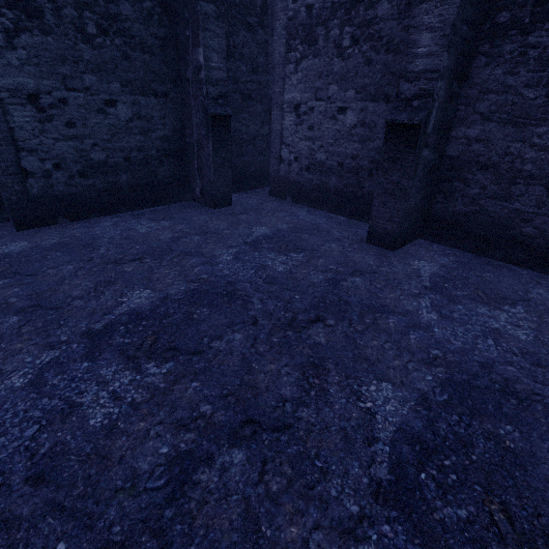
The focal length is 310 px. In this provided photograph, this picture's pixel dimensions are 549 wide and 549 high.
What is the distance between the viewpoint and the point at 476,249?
6.00 m

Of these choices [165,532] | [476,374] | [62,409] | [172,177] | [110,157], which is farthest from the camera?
[172,177]

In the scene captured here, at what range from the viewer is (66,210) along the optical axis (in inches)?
265

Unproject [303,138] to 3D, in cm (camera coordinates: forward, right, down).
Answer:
(806, 76, -354)

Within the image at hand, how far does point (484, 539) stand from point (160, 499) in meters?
2.10

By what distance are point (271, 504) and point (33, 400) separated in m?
2.26

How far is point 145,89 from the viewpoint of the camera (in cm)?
698

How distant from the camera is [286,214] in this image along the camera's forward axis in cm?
799

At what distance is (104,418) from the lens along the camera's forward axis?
2.61 metres

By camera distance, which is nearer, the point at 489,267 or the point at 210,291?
the point at 210,291

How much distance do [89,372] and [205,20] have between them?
718cm

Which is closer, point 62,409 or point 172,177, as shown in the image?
point 62,409

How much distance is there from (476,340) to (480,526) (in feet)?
7.08

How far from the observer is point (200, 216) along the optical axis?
7.54m

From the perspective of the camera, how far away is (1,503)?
6.63ft

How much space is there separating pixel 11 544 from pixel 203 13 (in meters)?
8.39

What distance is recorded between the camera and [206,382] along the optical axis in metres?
3.00

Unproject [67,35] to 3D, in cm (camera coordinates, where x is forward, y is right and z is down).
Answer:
(573, -393, -453)

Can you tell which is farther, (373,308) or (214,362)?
(373,308)

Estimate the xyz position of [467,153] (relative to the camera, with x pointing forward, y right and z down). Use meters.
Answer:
(5.63, 3.46, -2.19)

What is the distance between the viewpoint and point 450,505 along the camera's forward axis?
7.05ft

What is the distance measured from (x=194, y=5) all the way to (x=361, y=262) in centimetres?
632

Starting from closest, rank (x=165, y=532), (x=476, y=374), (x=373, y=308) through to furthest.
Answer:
(x=165, y=532)
(x=476, y=374)
(x=373, y=308)
